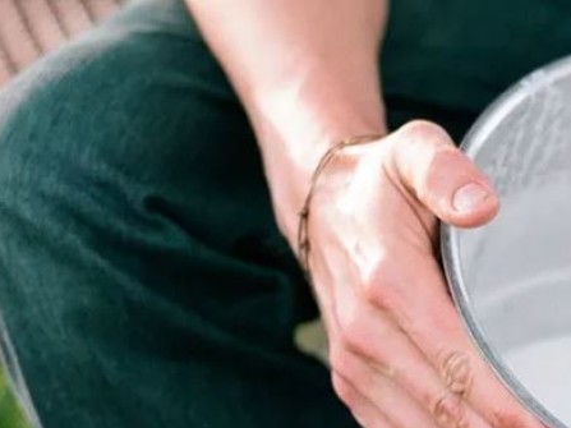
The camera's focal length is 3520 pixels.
The scene depth at the thin gold bracelet at (313, 189) is 1.48 metres.
